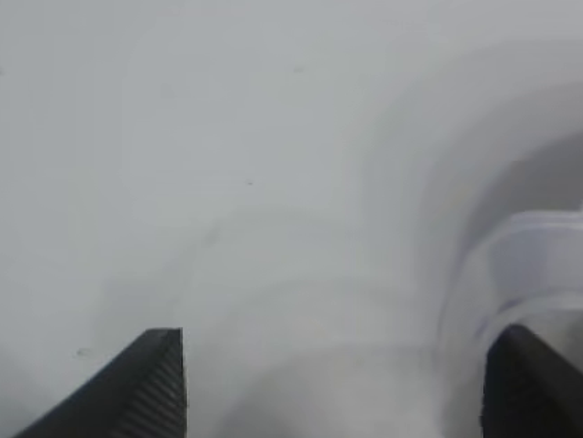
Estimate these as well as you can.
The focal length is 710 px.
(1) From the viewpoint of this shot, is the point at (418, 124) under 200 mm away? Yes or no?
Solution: no
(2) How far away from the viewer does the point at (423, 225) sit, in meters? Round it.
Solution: 0.23 m
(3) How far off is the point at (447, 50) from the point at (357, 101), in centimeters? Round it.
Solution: 6 cm
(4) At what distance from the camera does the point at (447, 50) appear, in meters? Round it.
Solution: 0.29 m
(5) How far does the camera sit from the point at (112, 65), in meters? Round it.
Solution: 0.26 m
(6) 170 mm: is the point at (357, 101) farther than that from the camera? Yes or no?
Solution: yes
